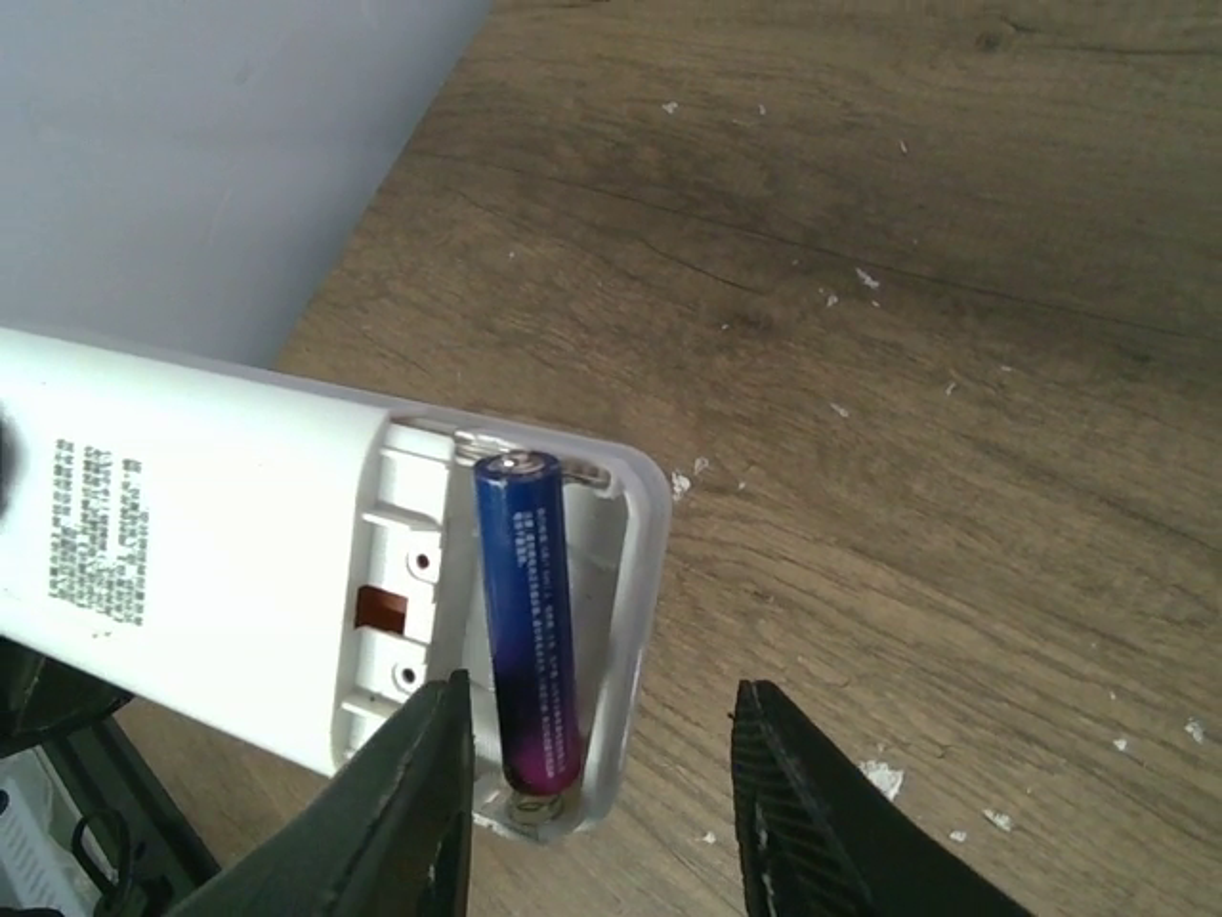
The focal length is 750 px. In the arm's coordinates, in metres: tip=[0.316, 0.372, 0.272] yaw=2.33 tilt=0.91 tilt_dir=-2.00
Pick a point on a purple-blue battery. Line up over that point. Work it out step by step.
Purple-blue battery: at (520, 486)
Spot straight below the gripper: (619, 727)
Gap right in the picture ≈ 0.001 m
Gap up in the picture ≈ 0.024 m
Picture right, in the arm's axes = (cos(yaw), sin(yaw)) = (cos(2.33), sin(2.33)) = (-0.688, 0.725)
Picture up, in the arm's axes = (-sin(yaw), cos(yaw)) = (-0.725, -0.688)
Move = gap right × picture right + gap up × picture up = 0.001 × (-0.688, 0.725) + 0.024 × (-0.725, -0.688) = (-0.018, -0.016) m
Goal = tip + move = (0.316, 0.372) + (-0.018, -0.016) = (0.298, 0.356) m
Length of the move = √((-0.018)² + (-0.016)²) = 0.024 m
Lined up before moving (within 0.02 m)? 0.024 ≥ 0.02, so no
